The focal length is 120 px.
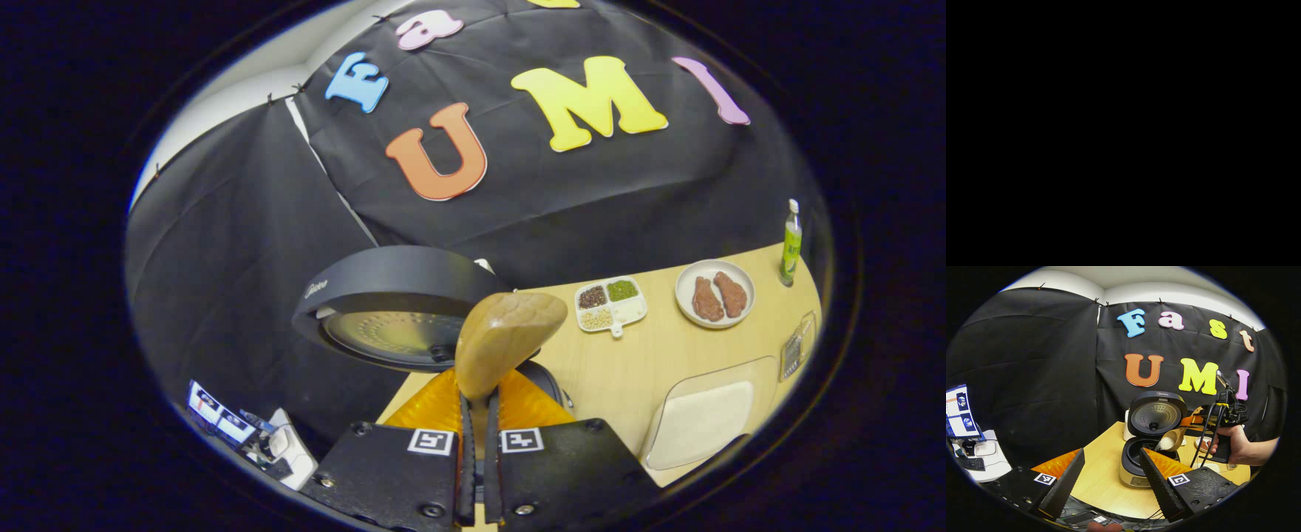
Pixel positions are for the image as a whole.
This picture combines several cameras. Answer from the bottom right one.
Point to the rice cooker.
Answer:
(1139, 471)

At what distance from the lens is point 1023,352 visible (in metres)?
0.445

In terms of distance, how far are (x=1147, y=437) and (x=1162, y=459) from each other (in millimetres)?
396

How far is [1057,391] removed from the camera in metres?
0.728

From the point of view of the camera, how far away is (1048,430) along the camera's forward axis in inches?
27.67

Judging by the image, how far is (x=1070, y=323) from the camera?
0.653m

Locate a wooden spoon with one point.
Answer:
(1174, 438)

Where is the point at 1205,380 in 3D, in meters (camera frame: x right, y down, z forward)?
(0.654, -0.164, 0.756)

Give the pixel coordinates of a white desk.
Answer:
[988,462]

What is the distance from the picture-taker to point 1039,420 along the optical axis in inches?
24.98

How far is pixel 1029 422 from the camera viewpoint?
572 mm

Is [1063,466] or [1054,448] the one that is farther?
[1054,448]

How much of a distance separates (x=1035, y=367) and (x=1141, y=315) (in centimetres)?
98.4

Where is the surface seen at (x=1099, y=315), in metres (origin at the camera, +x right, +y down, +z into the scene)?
(-0.217, -0.942, 0.875)

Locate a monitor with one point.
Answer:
(955, 412)

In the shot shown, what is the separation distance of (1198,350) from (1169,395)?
0.731m

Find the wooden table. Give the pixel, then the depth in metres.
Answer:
(1102, 480), 0.361 metres

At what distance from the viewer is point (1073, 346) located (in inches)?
29.33

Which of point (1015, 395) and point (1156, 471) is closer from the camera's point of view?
point (1156, 471)

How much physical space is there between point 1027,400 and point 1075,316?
802mm

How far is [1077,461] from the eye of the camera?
10.6cm

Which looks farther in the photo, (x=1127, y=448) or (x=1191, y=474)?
(x=1127, y=448)
